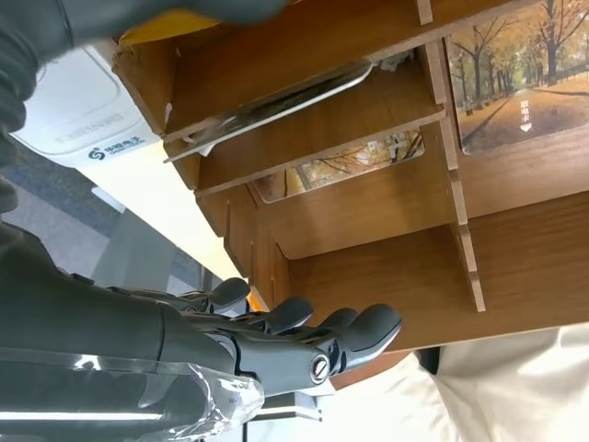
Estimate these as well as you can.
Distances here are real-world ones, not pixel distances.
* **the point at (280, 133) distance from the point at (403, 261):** 10 cm
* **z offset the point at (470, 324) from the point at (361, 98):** 4 cm
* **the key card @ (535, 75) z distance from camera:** 17 cm
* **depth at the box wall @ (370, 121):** 15 cm
